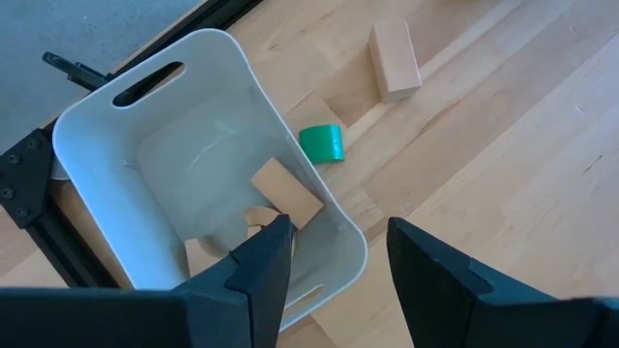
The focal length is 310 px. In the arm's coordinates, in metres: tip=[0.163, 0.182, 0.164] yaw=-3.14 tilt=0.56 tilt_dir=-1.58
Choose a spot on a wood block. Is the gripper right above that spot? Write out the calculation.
Wood block: at (398, 76)
Where the gripper would land: (323, 239)
Error right in the image ≈ 0.063 m
Error up in the image ≈ 0.133 m
Image right, in the arm's axes = (cos(yaw), sin(yaw)) = (cos(-3.14), sin(-3.14)) = (-1.000, -0.002)
Image up, in the arm's axes = (-sin(yaw), cos(yaw)) = (0.002, -1.000)
Move = error right × image right + error up × image up = 0.063 × (-1.000, -0.002) + 0.133 × (0.002, -1.000) = (-0.063, -0.133) m
Target = tip + move = (0.163, 0.182) + (-0.063, -0.133) = (0.100, 0.049) m
Length of the move = √((-0.063)² + (-0.133)²) = 0.147 m
Lined up (within 0.02 m)? 0.147 ≥ 0.02, so no
